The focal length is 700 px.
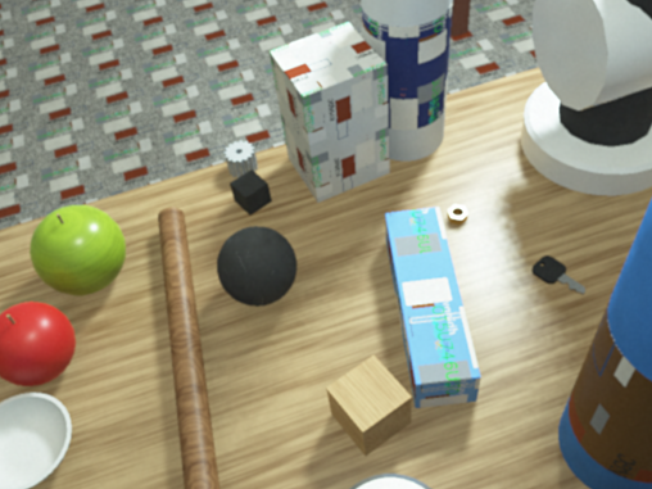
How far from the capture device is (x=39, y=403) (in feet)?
1.77

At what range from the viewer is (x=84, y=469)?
51.8 cm

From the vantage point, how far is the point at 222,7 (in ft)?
7.25

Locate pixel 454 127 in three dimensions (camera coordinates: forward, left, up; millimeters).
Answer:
(714, -130, 118)

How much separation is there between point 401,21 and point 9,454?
45.6cm

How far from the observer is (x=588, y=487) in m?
0.48

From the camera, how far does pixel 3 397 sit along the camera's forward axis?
0.56m

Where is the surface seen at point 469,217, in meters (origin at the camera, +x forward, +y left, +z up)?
(0.639, -0.130, 0.024)

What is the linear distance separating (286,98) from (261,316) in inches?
7.53

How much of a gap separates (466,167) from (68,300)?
38.9 centimetres

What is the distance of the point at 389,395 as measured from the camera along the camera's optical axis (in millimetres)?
487

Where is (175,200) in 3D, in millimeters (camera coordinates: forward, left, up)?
(685, 147, 42)

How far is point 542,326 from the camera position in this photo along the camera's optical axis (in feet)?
1.84

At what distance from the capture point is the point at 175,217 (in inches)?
25.12

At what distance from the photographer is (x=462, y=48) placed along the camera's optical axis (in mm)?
1972
